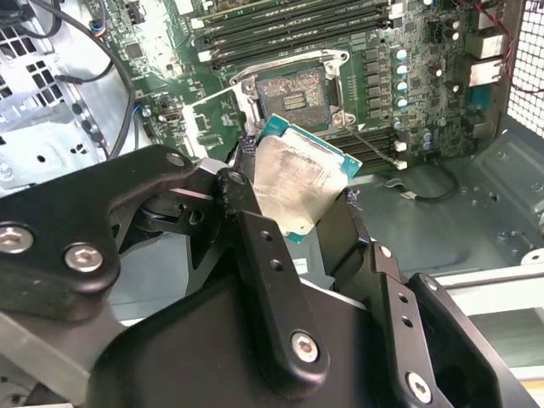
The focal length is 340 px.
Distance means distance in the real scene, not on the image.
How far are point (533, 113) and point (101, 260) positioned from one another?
0.29m

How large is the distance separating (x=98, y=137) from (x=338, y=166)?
0.932 feet

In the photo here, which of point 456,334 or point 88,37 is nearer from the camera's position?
point 456,334

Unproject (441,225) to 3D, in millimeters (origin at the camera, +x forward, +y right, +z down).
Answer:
(268, 137, 18)

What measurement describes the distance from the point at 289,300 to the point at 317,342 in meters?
0.01

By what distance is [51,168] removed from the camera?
0.25 m

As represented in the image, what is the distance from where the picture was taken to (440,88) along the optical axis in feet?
0.95

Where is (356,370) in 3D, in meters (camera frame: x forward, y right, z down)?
(0.071, 0.018, 0.036)

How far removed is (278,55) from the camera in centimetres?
27.7

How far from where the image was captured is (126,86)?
282mm

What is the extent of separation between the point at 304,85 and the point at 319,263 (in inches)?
5.90

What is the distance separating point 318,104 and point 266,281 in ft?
0.83

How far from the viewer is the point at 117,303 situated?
0.27 m

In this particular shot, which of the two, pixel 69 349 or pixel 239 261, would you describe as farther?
pixel 239 261

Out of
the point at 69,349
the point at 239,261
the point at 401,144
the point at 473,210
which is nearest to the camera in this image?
the point at 69,349

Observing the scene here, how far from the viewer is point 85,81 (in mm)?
299

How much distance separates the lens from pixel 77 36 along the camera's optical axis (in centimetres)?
28.5

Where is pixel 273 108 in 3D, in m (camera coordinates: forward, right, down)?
(0.301, 0.003, -0.084)

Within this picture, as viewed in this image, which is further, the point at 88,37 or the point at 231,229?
the point at 88,37

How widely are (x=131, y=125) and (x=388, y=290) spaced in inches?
12.09

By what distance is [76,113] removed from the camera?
12.57 inches

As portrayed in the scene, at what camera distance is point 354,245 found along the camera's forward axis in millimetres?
125

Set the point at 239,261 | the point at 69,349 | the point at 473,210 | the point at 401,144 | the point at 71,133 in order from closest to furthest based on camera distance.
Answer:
the point at 69,349 < the point at 239,261 < the point at 71,133 < the point at 473,210 < the point at 401,144
